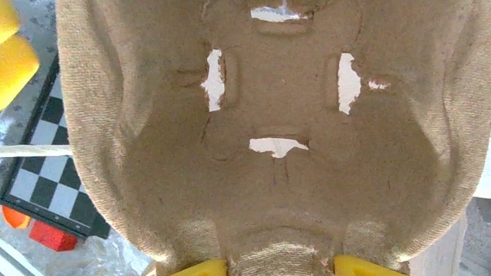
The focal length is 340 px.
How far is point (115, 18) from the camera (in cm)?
7.9
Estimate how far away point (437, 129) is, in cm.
8.4
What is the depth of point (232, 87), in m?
0.103
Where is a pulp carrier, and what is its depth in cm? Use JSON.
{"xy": [276, 112], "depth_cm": 10.5}
